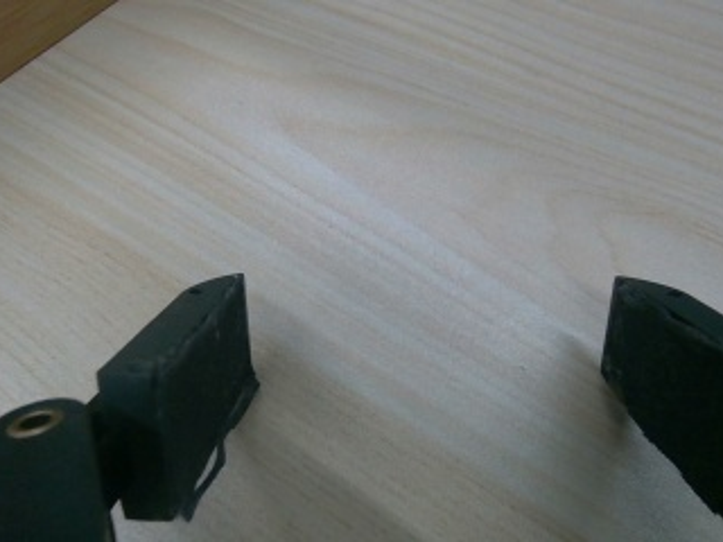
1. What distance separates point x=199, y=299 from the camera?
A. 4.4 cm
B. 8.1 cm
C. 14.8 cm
B. 8.1 cm
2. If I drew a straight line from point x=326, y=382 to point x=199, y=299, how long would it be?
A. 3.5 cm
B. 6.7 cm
A. 3.5 cm
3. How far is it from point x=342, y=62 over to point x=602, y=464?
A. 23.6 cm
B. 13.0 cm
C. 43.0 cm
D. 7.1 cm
B. 13.0 cm
